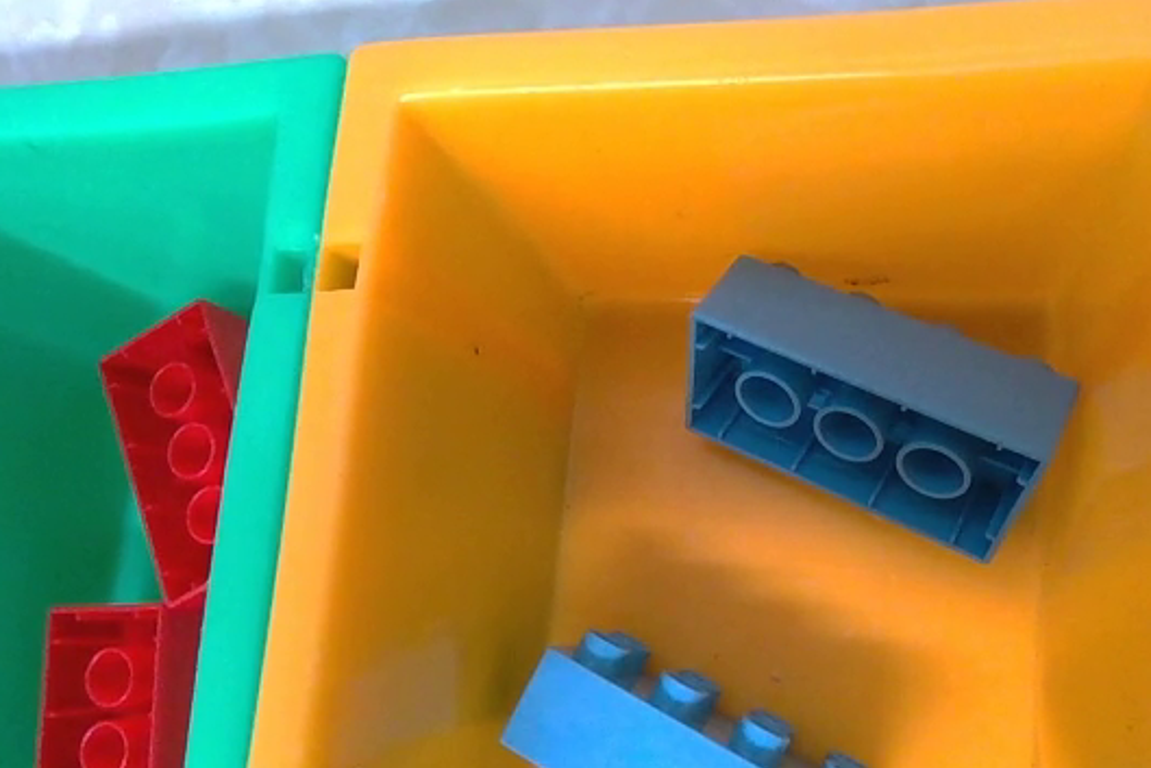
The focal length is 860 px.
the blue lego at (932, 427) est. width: 3.7 centimetres.
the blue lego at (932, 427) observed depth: 15.2 centimetres.
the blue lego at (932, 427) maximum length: 6.6 centimetres.
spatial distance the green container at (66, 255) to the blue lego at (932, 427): 19.8 centimetres.
